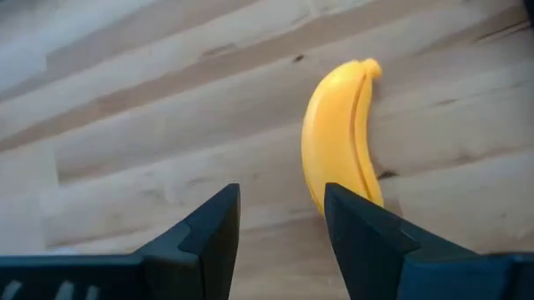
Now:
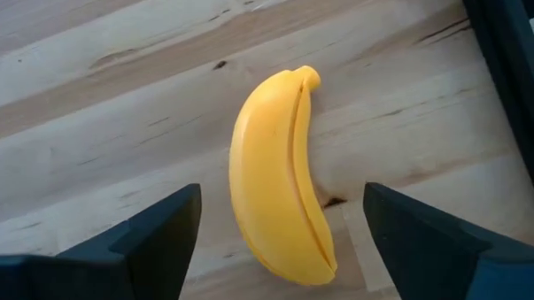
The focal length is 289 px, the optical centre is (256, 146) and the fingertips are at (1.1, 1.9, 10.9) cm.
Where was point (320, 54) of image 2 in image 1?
[384, 49]
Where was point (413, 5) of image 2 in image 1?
[474, 8]
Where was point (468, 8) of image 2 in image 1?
[528, 10]
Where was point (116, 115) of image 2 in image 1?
[215, 95]
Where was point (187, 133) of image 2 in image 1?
[269, 109]
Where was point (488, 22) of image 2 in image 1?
out of view
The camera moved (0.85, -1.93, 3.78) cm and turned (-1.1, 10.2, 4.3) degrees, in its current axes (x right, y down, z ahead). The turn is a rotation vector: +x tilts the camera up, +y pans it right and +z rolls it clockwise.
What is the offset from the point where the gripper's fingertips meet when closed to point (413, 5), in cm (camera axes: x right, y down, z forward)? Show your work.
In image 1: (474, 8)
Lens distortion: small
With the camera's turn undone = (474, 8) rotated by (1.1, -10.2, -4.3) degrees = (394, 3)
Shift in x = 394 − 413 = -19 px
Pixels from centre = 394 − 256 = 138 px
Depth = (focal length × move right − pixels from centre × move ahead) ÷ shift = (289 × 0.85 − 138 × 3.78) ÷ (-19) = (245.65 − 521.64) ÷ (-19) = -275.99 ÷ (-19) = 14.5 cm
Right of the camera = (x − centre x) × depth ÷ focal length = (413 − 256) × 14.5 ÷ 289 = 7.9 cm
Down from the camera = (y − centre y) × depth ÷ focal length = (5 − 146) × 14.5 ÷ 289 = -7.1 cm
Offset = (right, down, depth) − fingertips = (7.9, -7.1, 14.5) − (1.1, 1.9, 10.9) = (6.8, -9.0, 3.6) cm
Between the fingers? no
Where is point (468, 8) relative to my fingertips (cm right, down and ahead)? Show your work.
In image 1: (528, 10)
Lens distortion: small
With the camera's turn undone = (528, 10) rotated by (1.1, -10.2, -4.3) degrees = (437, 5)
Shift in x = 437 − 468 = -31 px
Pixels from centre = 437 − 256 = 181 px
Depth = (focal length × move right − pixels from centre × move ahead) ÷ shift = (289 × 0.85 − 181 × 3.78) ÷ (-31) = (245.65 − 684.18) ÷ (-31) = -438.53 ÷ (-31) = 14.1 cm
Right of the camera ≈ 10.5 cm
Down from the camera ≈ -6.8 cm
Offset = (right, down, depth) − fingertips = (10.5, -6.8, 14.1) − (1.1, 1.9, 10.9) = (9.4, -8.7, 3.2) cm
Between the fingers? no
